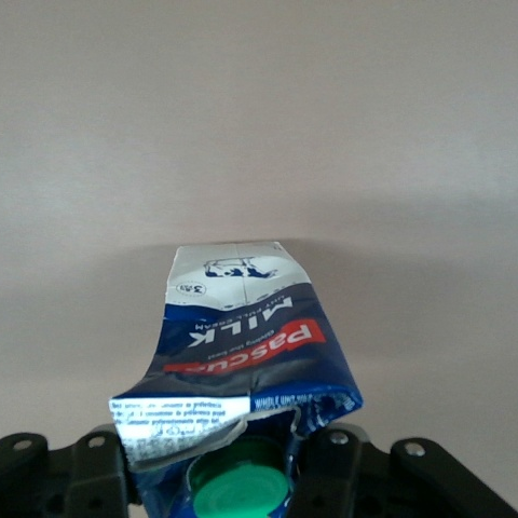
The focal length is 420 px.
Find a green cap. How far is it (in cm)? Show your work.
Pixel: (236, 480)
Endpoints: (191, 489), (282, 472)
Size in pixels = sqrt((282 - 191)^2 + (489 - 472)^2) = 93 px
Actual size: about 2.4 cm
Distance = focal length * actual size / size in pixels = 420 * 2.4 / 93 = 10.8 cm
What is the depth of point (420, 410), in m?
0.391
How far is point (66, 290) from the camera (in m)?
0.359
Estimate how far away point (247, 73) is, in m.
0.341
